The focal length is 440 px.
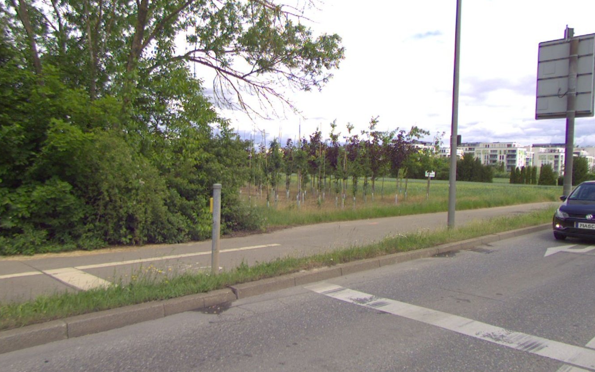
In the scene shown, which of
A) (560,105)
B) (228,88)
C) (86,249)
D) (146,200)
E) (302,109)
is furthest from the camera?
(560,105)

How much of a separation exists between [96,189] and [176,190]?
1954 millimetres

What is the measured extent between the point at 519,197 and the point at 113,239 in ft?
107

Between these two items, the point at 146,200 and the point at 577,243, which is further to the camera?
the point at 577,243

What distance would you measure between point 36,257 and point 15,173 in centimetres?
224

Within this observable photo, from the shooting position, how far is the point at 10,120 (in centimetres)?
862

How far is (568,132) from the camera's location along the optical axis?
2107 cm

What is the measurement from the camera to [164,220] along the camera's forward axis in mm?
10357

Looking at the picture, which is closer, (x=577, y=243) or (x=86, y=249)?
(x=86, y=249)

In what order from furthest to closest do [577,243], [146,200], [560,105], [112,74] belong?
[560,105] > [112,74] > [577,243] > [146,200]

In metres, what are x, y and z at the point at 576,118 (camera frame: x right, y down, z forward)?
(12.10, -2.86, 20.64)

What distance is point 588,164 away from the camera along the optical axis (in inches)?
2780

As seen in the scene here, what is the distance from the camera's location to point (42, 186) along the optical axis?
8477 millimetres

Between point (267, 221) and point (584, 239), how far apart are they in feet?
28.8

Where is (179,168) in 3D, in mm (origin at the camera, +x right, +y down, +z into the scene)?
(-2995, -436, 10919)

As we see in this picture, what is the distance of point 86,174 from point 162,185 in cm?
174

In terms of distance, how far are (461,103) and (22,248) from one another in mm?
11451

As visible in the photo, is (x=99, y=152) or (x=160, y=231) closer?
(x=99, y=152)

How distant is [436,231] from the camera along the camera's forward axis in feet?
37.9

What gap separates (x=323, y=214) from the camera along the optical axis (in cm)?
1807

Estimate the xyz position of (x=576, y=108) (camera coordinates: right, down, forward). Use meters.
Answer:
(12.09, -3.26, 20.59)

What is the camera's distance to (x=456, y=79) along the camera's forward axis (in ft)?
41.0

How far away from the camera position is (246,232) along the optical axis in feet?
42.3
